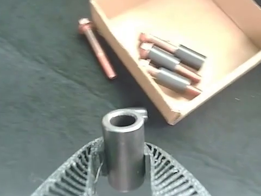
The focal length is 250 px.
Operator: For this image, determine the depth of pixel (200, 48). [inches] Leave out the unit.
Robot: 12.6
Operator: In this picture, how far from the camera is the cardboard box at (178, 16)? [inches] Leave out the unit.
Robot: 13.3
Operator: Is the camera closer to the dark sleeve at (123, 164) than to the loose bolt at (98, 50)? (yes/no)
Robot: Yes
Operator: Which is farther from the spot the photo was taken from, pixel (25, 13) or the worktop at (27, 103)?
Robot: pixel (25, 13)
